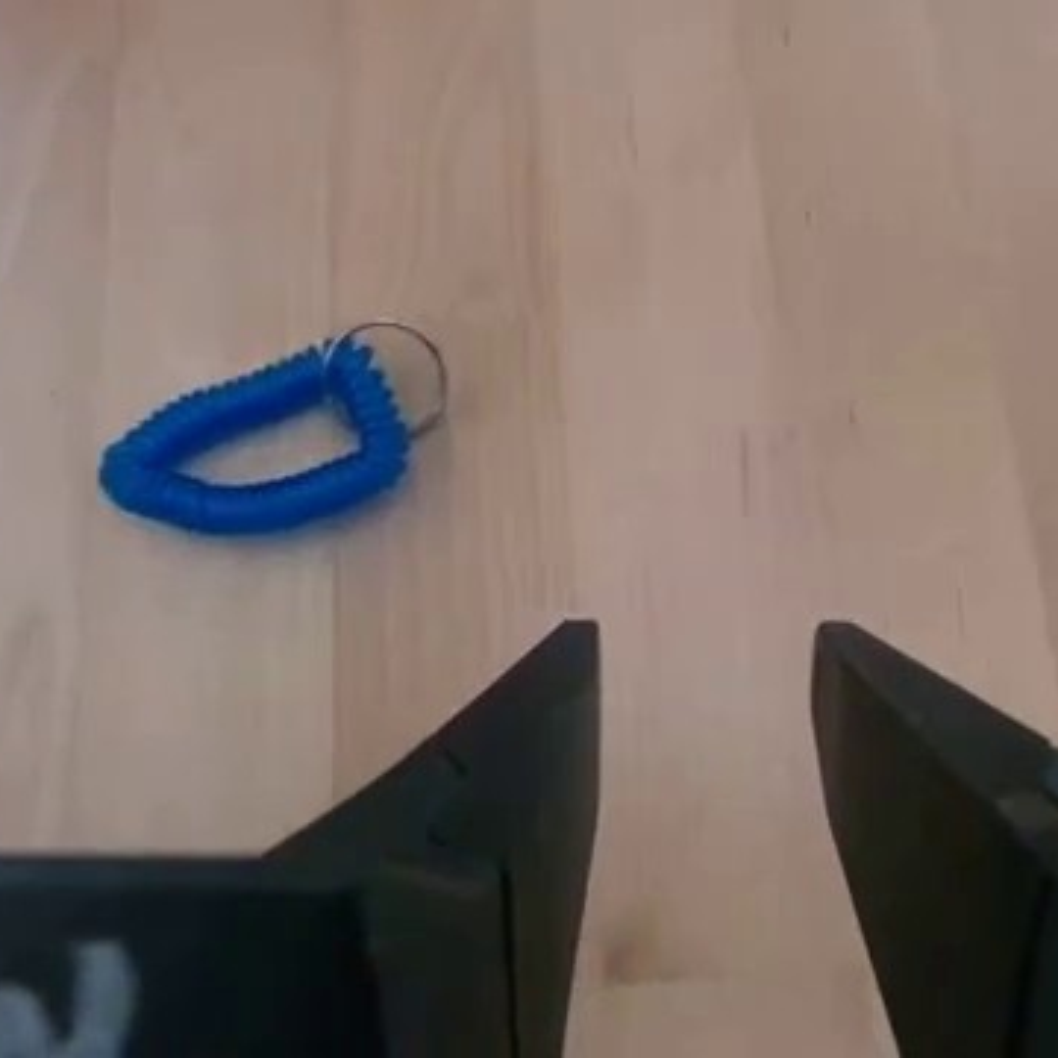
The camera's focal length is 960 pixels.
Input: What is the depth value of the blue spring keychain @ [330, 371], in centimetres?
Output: The distance from the camera to the blue spring keychain @ [330, 371] is 18.7cm.
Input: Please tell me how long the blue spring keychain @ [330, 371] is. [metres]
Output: Physically, the blue spring keychain @ [330, 371] is about 0.066m in length.
